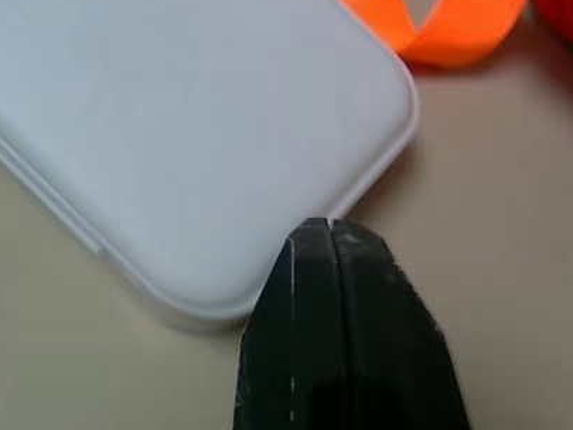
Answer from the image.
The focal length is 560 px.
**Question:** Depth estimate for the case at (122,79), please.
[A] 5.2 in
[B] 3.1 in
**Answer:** [A]

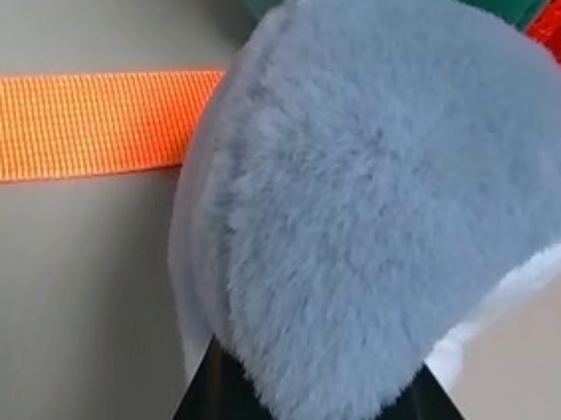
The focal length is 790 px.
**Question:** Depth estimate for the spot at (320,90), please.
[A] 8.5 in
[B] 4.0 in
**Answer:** [B]

